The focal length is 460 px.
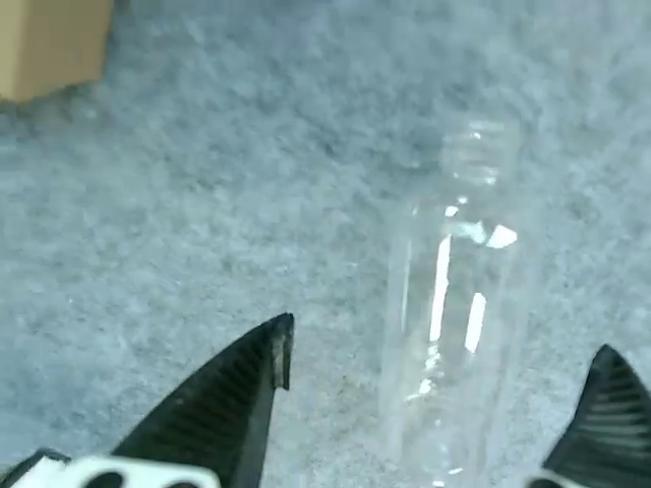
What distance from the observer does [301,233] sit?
0.499 ft

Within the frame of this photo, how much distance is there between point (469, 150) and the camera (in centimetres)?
13.7

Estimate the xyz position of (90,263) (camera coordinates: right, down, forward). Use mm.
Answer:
(-86, 7, 161)

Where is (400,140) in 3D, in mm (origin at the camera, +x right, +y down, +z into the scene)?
(19, -31, 137)

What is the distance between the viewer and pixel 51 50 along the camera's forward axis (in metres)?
0.105

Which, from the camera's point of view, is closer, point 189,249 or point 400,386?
point 189,249

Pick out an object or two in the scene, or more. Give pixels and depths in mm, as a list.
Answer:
- flat-lying bottle [455,295]: 160 mm

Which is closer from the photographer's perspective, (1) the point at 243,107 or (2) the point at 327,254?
(1) the point at 243,107

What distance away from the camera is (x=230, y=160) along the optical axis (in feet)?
0.467

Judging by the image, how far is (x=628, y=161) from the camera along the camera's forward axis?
13.6 cm

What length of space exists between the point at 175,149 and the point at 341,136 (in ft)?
0.169

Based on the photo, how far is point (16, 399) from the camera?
190 mm

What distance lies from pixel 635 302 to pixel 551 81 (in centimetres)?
8.2

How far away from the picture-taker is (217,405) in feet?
0.299

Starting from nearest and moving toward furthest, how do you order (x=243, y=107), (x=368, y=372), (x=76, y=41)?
(x=76, y=41), (x=243, y=107), (x=368, y=372)

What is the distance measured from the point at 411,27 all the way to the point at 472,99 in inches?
1.03

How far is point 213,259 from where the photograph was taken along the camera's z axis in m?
0.158
